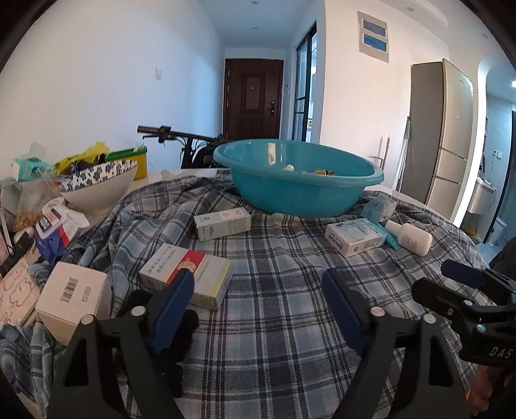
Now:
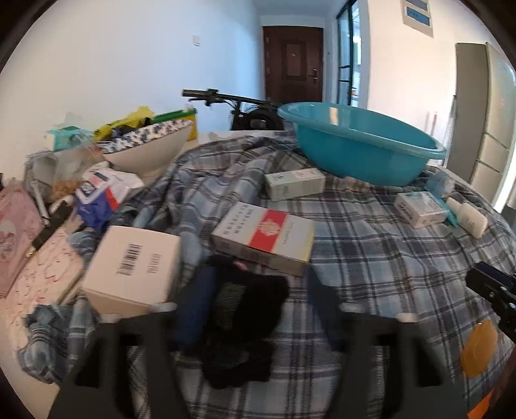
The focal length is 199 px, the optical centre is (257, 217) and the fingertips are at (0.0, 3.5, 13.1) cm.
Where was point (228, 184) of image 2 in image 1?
[160, 226]
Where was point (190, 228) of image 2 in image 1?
[119, 266]
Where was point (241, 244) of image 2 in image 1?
[161, 281]
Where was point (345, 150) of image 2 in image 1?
[273, 188]
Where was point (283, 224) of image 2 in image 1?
[200, 263]
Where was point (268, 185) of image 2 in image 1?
[195, 227]
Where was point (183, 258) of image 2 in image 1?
[113, 292]
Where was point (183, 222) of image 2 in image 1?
[115, 261]
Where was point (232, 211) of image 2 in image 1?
[157, 252]
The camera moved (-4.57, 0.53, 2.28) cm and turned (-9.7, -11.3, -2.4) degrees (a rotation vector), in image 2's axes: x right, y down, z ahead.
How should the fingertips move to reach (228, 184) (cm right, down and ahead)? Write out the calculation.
Same point in image 1: (160, 226)
Lens distortion: too large to triangulate
Depth by eye ≈ 24.5 cm
Right of the camera ≈ -3.7 cm
Down from the camera ≈ -4.2 cm
From the fingertips = (right, down, depth) - fingertips = (-3.7, -4.2, 24.5) - (0.0, 3.5, 13.1) = (-3.7, -7.7, 11.4) cm
Between the fingers? no
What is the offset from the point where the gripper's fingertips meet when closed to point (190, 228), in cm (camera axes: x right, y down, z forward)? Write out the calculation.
Same point in image 1: (119, 266)
Lens distortion: too large to triangulate
Depth by eye ≈ 16.7 cm
Right of the camera ≈ -6.0 cm
Down from the camera ≈ 0.9 cm
From the fingertips = (right, down, depth) - fingertips = (-6.0, 0.9, 16.7) - (0.0, 3.5, 13.1) = (-6.0, -2.6, 3.6) cm
Between the fingers? no
